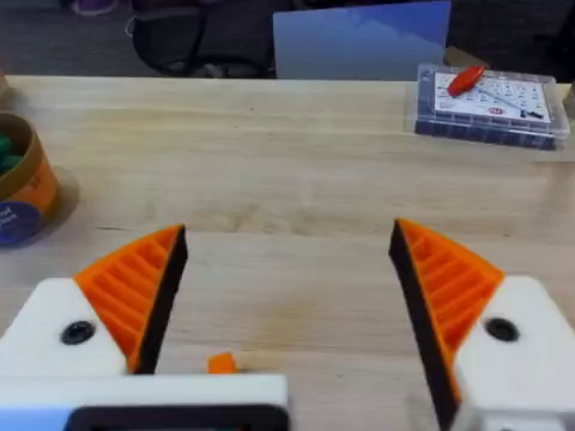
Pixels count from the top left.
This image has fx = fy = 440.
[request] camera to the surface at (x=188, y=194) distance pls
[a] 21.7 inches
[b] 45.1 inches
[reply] [a] 21.7 inches
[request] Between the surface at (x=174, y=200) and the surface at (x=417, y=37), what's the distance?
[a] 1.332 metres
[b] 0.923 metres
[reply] [a] 1.332 metres
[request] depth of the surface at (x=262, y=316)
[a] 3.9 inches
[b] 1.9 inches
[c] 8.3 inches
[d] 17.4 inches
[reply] [d] 17.4 inches
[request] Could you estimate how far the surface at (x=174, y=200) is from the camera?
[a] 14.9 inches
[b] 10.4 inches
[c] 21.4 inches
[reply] [c] 21.4 inches
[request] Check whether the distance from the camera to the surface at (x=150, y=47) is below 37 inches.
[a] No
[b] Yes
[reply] [a] No
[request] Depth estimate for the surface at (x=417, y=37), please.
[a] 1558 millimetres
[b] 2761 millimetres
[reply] [a] 1558 millimetres
